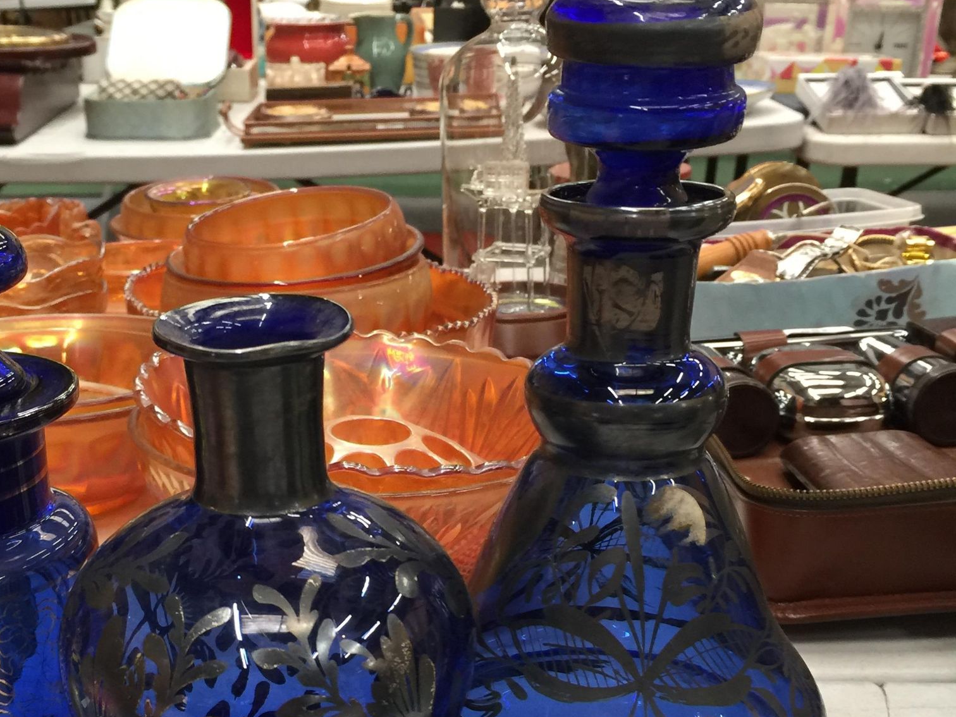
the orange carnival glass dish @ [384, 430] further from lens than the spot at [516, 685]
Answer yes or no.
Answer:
Yes.
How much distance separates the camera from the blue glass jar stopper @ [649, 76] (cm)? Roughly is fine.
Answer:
46 cm.
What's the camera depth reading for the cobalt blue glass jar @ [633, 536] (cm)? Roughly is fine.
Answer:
The cobalt blue glass jar @ [633, 536] sits about 49 cm away.
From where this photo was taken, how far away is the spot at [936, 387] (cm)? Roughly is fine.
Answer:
It's roughly 69 cm from the lens.
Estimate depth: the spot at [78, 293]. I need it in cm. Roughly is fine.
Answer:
The spot at [78, 293] sits about 81 cm away.
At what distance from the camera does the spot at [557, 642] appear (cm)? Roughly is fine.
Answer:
50 cm from the camera.
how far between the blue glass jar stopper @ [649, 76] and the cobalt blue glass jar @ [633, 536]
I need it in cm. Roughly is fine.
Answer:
About 12 cm.
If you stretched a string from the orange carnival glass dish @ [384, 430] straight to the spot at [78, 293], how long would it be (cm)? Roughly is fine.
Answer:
Roughly 19 cm.
